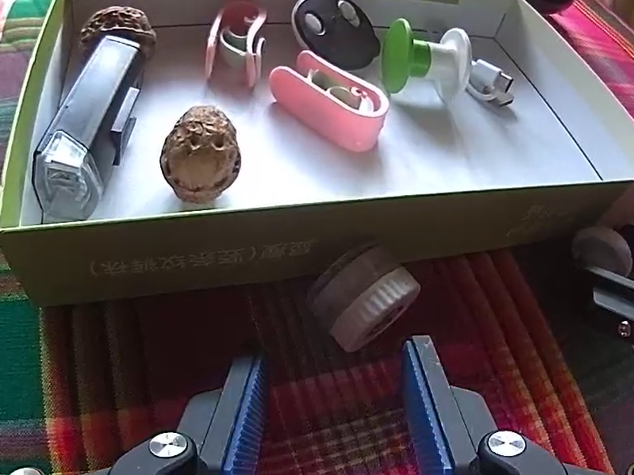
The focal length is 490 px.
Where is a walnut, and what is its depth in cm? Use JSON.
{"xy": [200, 162], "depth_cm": 13.3}
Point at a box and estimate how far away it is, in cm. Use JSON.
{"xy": [460, 193], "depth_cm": 13.0}
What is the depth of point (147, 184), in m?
0.153
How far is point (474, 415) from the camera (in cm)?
8.7
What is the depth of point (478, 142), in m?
0.206
